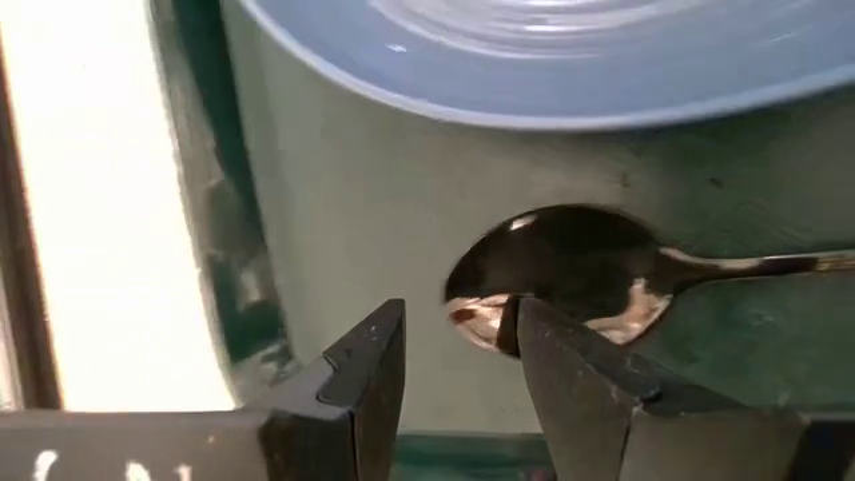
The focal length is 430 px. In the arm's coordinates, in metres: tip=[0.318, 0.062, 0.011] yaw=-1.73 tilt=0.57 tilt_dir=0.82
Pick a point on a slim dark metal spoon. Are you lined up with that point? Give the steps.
Slim dark metal spoon: at (575, 273)
Going straight down, the gripper lands at: (499, 306)
Gap right in the picture ≈ 0.022 m
Gap up in the picture ≈ 0.011 m
Picture right, in the arm's axes = (cos(yaw), sin(yaw)) = (cos(-1.73), sin(-1.73)) = (-0.159, -0.987)
Picture up, in the arm's axes = (-sin(yaw), cos(yaw)) = (0.987, -0.159)
Move = gap right × picture right + gap up × picture up = 0.022 × (-0.159, -0.987) + 0.011 × (0.987, -0.159) = (0.007, -0.023) m
Target = tip + move = (0.318, 0.062) + (0.007, -0.023) = (0.325, 0.039) m
Length of the move = √(0.007² + (-0.023)²) = 0.024 m
Lined up (within 0.02 m)? 0.024 ≥ 0.02, so no
